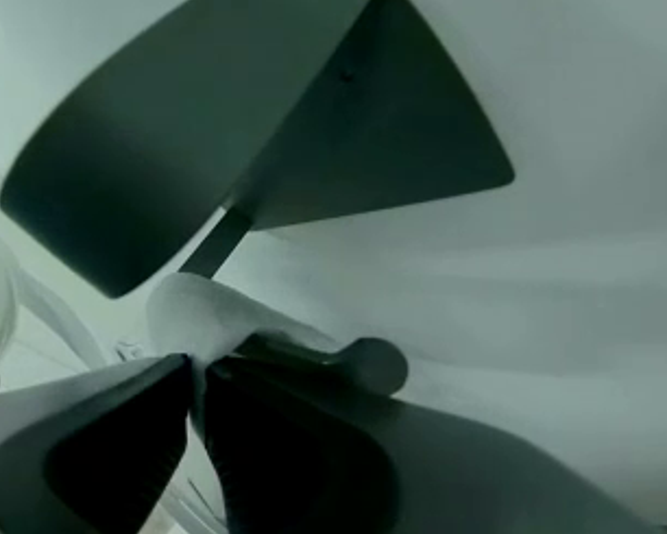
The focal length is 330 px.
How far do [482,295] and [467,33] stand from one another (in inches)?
5.51

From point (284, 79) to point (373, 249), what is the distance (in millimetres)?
152

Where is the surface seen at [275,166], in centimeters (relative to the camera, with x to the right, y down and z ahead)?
(-2.8, -5.2, 16.5)

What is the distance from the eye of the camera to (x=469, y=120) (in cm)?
10.7

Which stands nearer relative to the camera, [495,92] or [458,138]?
[495,92]

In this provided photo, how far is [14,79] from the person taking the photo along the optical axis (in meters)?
0.189

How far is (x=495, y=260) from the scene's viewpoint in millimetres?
162

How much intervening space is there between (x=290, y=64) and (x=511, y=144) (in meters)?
0.086

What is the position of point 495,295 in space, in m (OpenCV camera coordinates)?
(0.087, 0.017, 0.185)

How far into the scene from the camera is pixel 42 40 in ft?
0.423

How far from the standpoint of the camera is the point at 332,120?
12.6cm

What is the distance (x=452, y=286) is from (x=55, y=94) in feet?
1.098

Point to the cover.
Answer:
(258, 116)

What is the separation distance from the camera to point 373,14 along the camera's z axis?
82mm

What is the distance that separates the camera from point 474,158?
0.120 meters

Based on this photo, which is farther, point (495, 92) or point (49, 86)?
point (49, 86)

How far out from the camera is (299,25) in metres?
0.057

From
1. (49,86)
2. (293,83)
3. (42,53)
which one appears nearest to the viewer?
(293,83)
